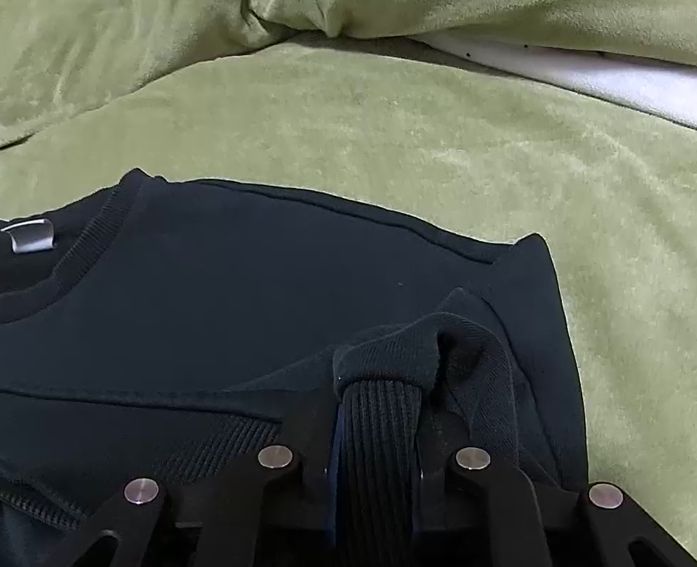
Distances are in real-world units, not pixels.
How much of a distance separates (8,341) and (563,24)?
14.51 inches

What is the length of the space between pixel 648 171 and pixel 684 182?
2.4 cm

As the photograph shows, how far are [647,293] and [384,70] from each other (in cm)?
22.6

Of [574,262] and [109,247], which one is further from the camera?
[109,247]

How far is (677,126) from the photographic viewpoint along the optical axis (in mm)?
212

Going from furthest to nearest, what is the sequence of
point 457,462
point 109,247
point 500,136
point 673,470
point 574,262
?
point 500,136 > point 109,247 > point 574,262 > point 673,470 > point 457,462

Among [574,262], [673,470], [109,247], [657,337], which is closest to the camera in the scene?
[673,470]

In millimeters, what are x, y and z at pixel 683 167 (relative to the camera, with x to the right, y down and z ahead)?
(190, -65, 186)

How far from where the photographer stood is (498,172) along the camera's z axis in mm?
202

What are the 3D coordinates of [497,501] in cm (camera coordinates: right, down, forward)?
(2.6, 3.9, 6.7)

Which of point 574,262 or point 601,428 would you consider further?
point 574,262

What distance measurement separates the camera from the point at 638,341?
13.6 cm

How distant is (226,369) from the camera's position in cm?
15.3

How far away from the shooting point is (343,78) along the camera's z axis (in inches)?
11.01

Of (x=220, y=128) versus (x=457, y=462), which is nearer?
(x=457, y=462)

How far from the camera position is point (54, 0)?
324 mm

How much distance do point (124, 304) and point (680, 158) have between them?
1.000 feet

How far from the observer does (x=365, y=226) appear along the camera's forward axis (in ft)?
0.604

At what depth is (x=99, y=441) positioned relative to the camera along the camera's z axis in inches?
5.36

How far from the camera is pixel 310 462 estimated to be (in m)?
0.084

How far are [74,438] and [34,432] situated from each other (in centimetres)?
2.5

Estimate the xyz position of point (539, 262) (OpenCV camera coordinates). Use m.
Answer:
(0.072, -0.008, 0.153)

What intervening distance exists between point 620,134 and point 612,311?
5.12 inches
